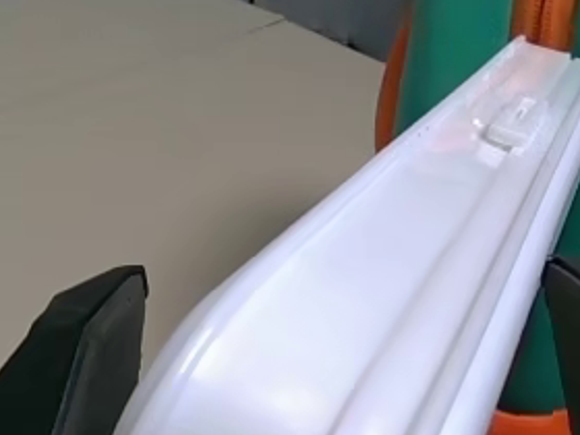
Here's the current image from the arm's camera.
Please tell me the depth of the spot at pixel 280,367 as seen from the camera. Give it in centimetres. about 9.0 cm
Let me know whether the spot at pixel 353,407 is farther from the camera than 15 cm. (yes/no) no
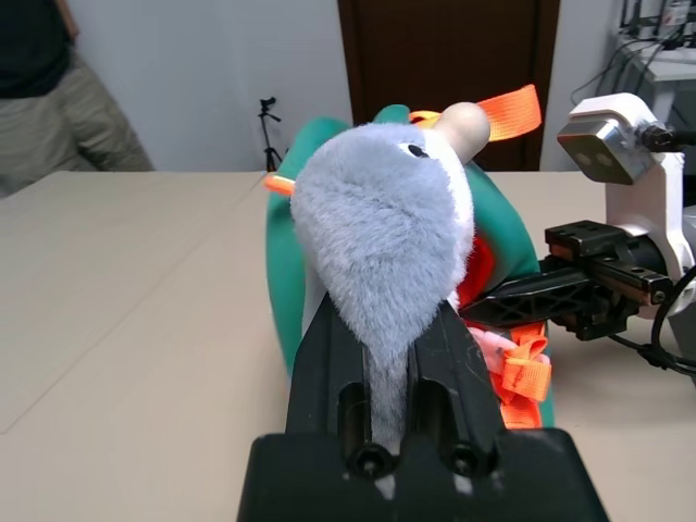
Please tell me the depth of the spot at pixel 561,336 as seen from the camera. Give it in centimetres. about 44.7 cm
Let me know whether the grey-white plush charm near 381,218 is farther from the camera than 20 cm. (yes/no) no
